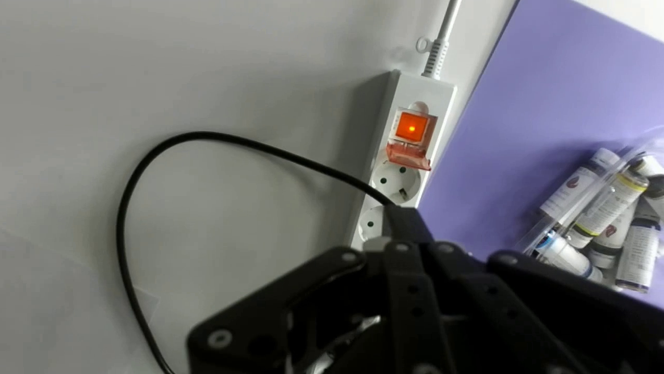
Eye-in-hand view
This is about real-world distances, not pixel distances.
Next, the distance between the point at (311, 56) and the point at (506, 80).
Approximately 166 mm.
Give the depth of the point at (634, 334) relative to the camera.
Approximately 91 mm.
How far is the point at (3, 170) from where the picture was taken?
Approximately 359 mm.
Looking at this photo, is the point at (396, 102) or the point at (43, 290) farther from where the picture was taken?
The point at (43, 290).
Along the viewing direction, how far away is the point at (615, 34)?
Approximately 312 mm.
